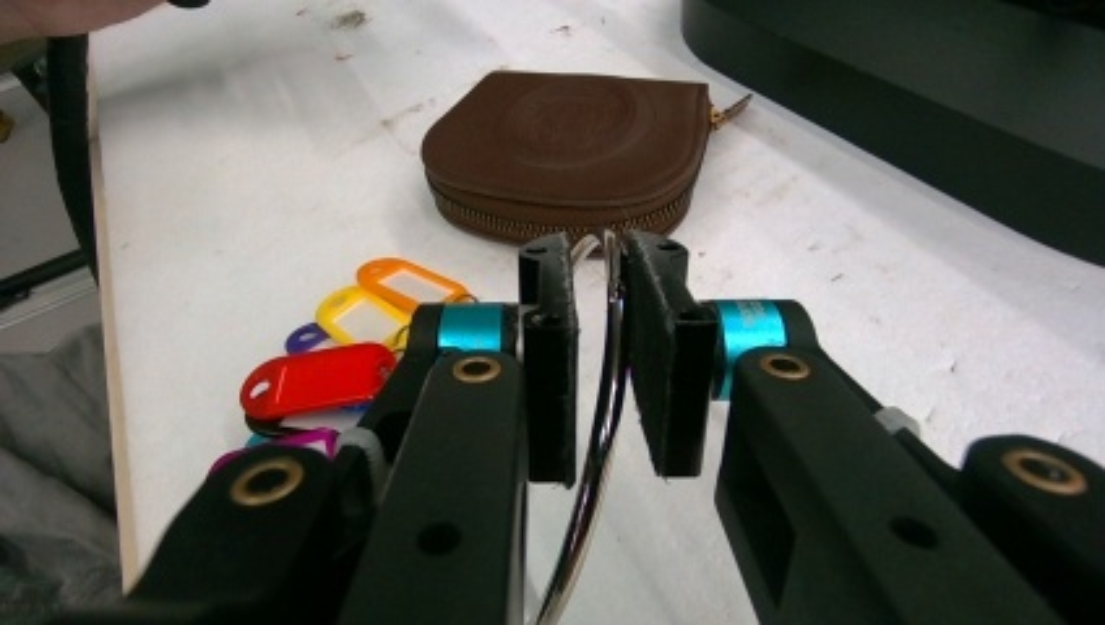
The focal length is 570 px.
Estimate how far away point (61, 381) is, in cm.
29.3
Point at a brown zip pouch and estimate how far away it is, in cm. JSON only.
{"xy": [561, 149], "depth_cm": 20.7}
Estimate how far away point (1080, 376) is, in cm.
15.3
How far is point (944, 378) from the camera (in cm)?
15.8
